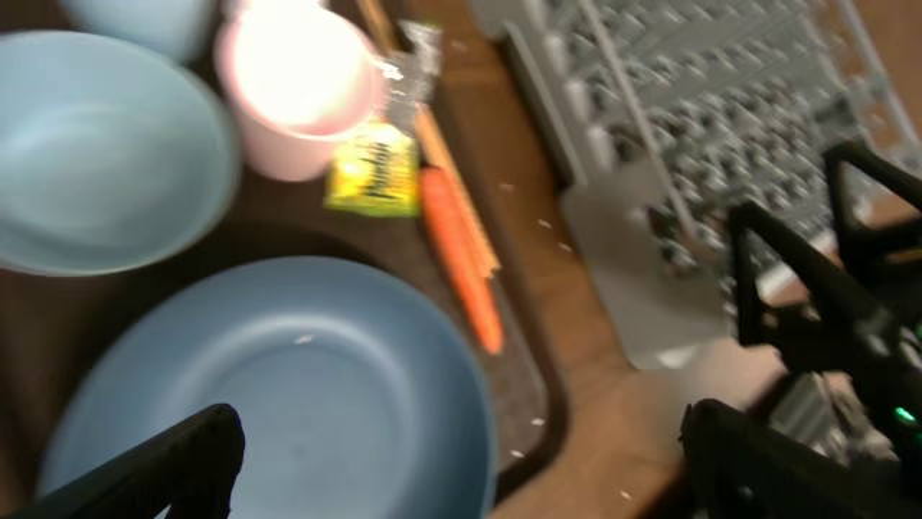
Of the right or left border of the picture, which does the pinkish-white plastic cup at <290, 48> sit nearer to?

Left

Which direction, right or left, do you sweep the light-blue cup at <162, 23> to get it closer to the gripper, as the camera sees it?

Right

